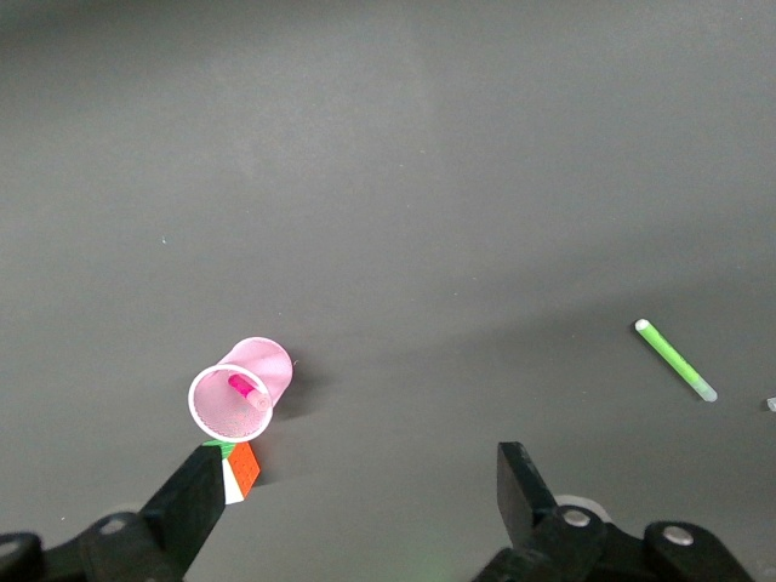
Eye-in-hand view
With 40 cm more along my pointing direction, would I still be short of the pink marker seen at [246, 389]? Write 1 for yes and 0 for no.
0
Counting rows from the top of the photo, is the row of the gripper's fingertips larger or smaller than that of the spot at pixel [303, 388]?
Larger
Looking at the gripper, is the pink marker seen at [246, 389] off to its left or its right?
Left
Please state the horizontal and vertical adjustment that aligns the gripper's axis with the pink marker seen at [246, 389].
Left 15.0 cm, down 7.2 cm
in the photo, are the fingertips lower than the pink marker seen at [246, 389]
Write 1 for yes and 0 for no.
1
